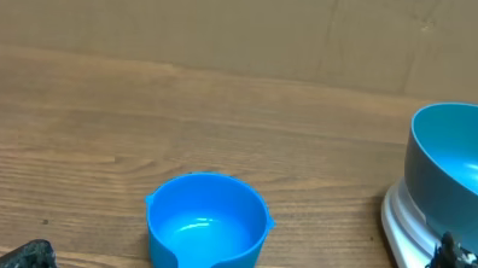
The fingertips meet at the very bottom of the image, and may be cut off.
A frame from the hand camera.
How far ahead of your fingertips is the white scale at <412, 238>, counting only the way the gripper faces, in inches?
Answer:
6.8
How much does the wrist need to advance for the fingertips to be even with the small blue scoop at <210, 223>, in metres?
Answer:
0.179
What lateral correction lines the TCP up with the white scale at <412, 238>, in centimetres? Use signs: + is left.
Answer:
-13.1
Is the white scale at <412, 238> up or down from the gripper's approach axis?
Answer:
down
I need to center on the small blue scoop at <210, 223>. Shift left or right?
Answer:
left
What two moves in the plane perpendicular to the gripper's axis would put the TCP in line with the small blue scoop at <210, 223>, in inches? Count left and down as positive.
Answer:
[1.3, 5.5]
